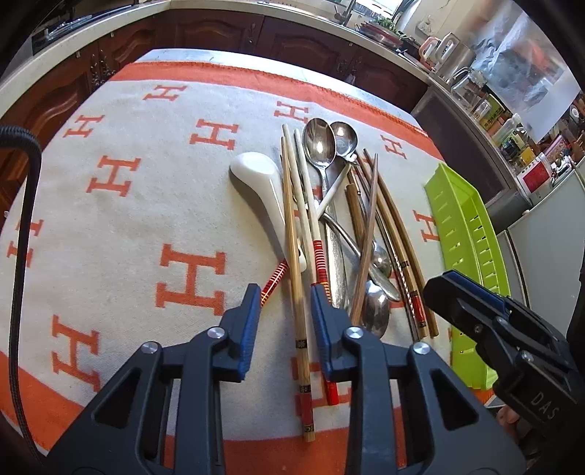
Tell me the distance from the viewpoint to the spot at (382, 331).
6.0 inches.
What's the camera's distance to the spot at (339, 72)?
28.5 inches.
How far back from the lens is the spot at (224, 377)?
2.5 inches.
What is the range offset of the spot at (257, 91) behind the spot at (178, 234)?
5.1 inches.
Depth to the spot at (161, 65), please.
10.4 inches.
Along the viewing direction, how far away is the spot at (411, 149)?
13.6 inches.
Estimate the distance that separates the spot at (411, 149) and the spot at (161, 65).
18.5 inches.
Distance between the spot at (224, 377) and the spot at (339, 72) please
38.4 inches.
